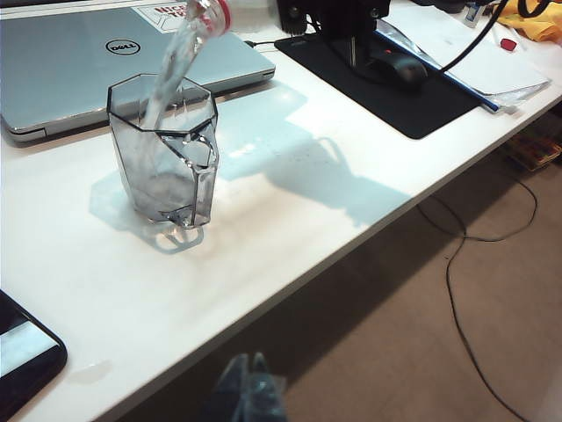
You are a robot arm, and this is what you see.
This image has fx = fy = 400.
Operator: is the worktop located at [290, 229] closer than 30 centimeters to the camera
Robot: No
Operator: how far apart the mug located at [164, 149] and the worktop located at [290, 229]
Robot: About 0.142 meters
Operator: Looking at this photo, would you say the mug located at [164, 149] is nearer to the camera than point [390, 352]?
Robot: Yes
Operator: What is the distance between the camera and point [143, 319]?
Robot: About 0.287 meters
